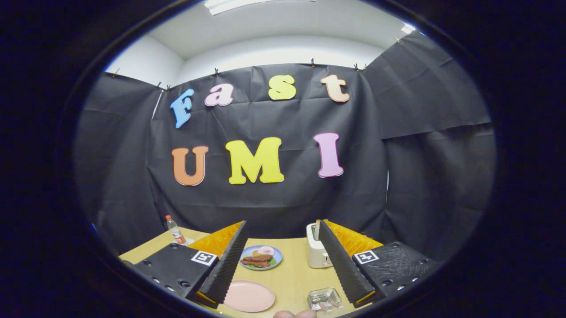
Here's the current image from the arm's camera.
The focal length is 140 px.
**Question:** Depth comparison between pixel <382, 124> and pixel <342, 62>: which is farther?
**Answer:** pixel <342, 62>

**Question:** Give me the depth of pixel <326, 65>. (in centimeters) Just the number.
**Answer:** 91.4

**Question:** Guess how far pixel <327, 204> is from the lens. (in centimeters) Just the number.
**Answer:** 82.8

**Question:** Measure the straight-line distance from pixel <190, 210> to pixel <198, 182>. (in centimeters) Just the number.
**Answer:** 24.7

**Question:** Measure pixel <282, 206> to pixel <326, 65>, straight line. (in centimeters) Just the number.
**Answer:** 132.7

